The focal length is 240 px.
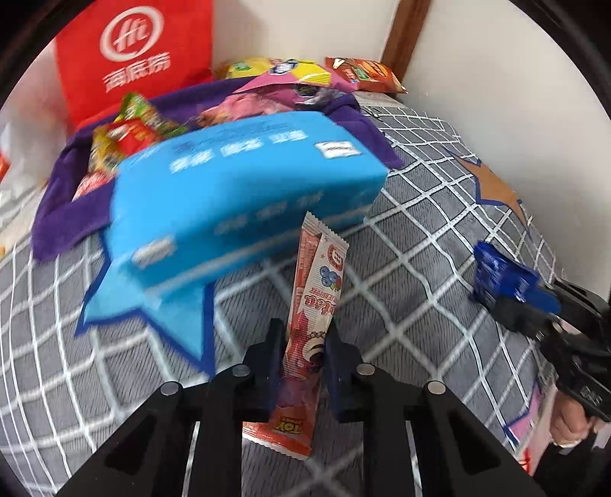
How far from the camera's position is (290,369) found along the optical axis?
3.83 inches

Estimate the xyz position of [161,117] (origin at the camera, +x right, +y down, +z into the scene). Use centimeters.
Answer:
(-15.5, -16.5, 18.9)

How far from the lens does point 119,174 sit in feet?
0.333

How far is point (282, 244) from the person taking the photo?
0.472 feet

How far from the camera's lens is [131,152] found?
0.141m

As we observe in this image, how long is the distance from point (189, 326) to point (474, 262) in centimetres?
23.1

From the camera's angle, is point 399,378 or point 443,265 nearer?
point 399,378

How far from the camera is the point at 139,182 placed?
9.6cm

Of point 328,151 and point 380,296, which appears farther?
point 380,296

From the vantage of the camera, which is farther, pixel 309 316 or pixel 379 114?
pixel 379 114

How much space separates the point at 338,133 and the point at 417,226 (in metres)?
0.103

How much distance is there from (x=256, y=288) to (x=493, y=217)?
0.915 ft

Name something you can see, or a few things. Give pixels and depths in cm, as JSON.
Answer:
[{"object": "tissue pack", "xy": [244, 199], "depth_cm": 10.1}, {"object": "red snack packet", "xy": [313, 317], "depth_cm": 10.8}]

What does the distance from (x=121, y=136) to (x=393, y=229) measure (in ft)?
0.798

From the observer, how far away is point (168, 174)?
100 millimetres

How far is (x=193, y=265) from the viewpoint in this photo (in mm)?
112

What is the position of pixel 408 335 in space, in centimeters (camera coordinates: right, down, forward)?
(6.7, 4.4, 13.2)

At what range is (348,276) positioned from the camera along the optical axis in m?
0.150
